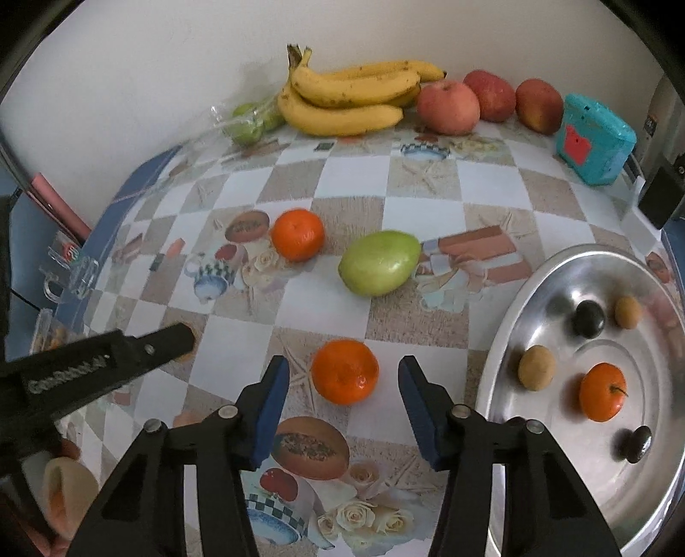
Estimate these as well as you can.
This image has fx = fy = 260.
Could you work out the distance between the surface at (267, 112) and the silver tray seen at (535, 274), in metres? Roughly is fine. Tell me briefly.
Going straight from the surface at (267, 112) to the silver tray seen at (535, 274) covers 0.36 metres.
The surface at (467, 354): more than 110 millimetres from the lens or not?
Yes.
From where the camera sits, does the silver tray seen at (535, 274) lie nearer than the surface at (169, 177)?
Yes.
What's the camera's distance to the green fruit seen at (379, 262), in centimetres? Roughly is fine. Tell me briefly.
The estimated depth of the green fruit seen at (379, 262) from the camera is 15 centimetres.
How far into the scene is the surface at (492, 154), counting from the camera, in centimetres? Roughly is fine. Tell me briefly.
The surface at (492, 154) lies at roughly 21 centimetres from the camera.
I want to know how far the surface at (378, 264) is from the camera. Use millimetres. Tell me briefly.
The surface at (378, 264) is at a depth of 151 millimetres.
